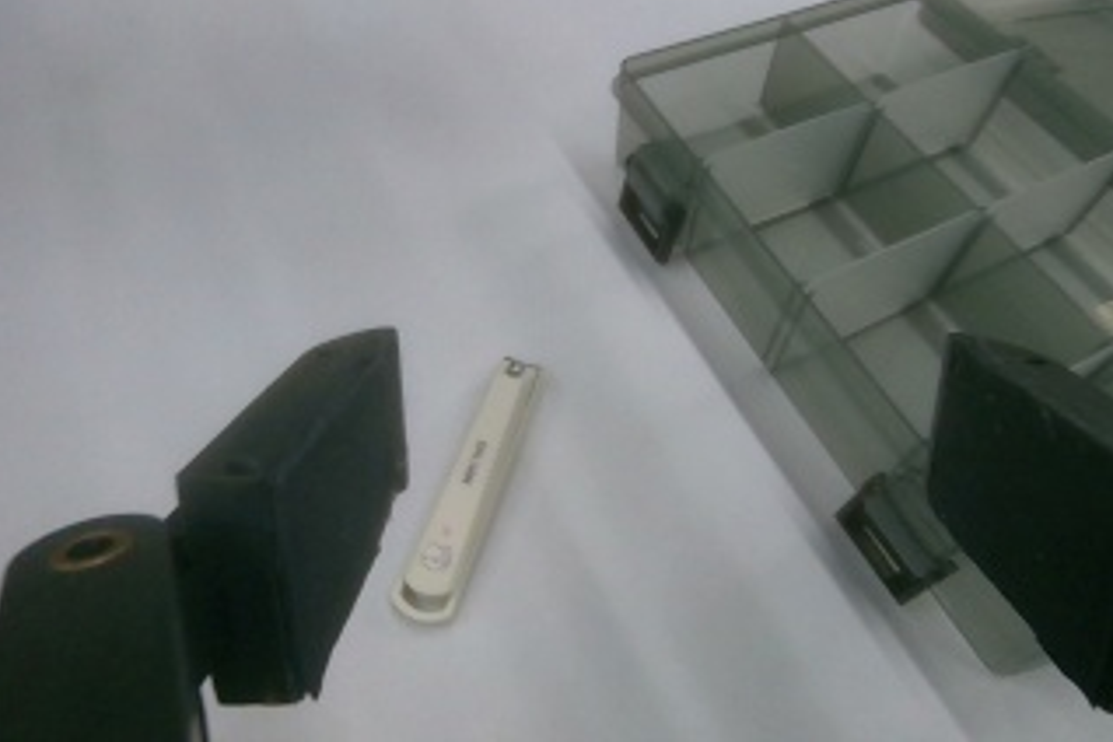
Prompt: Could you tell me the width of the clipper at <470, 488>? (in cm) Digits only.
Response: 1.5

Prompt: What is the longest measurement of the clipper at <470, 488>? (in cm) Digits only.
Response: 7.0

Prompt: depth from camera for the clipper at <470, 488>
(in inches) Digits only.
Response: 7.4

